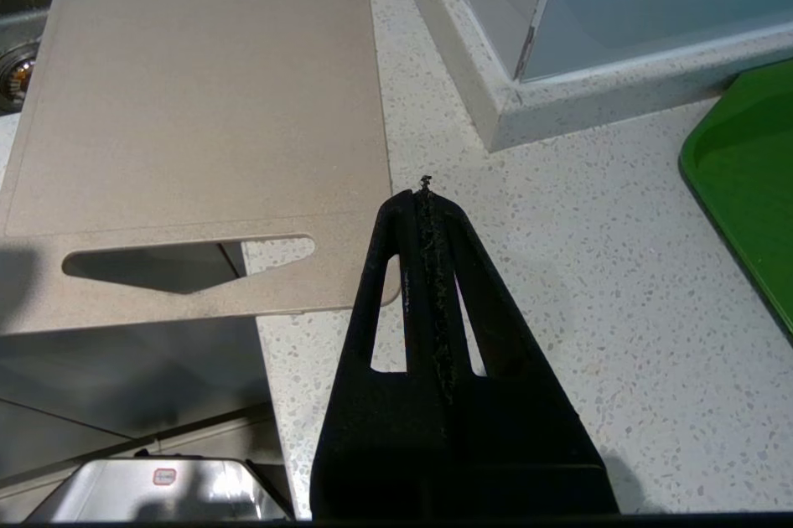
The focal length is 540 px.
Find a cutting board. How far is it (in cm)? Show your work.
Location: (200, 135)
Edge pixels: (18, 129), (383, 129)
Apparent size = 383 - 18 = 365 px
Real size ~ 24.8 cm
Distance from the camera = focal length * real size / apparent size = 540 * 24.8 / 365 = 36.7 cm
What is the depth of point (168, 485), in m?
0.858
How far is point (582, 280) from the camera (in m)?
0.311
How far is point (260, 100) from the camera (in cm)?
37.2
